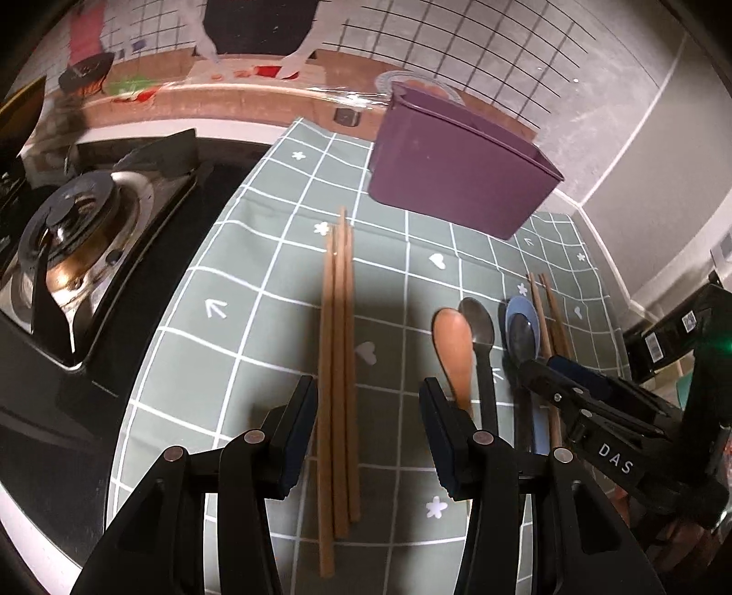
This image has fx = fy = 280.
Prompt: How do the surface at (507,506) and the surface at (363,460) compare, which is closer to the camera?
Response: the surface at (507,506)

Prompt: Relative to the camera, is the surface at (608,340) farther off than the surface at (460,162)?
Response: yes

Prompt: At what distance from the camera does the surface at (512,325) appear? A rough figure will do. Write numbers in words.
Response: twenty centimetres

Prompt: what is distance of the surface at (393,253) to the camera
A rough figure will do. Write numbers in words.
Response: twenty-three centimetres

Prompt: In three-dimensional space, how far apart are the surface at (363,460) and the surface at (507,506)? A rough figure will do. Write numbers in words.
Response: ten centimetres

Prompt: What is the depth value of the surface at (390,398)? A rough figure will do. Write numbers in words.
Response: sixteen centimetres

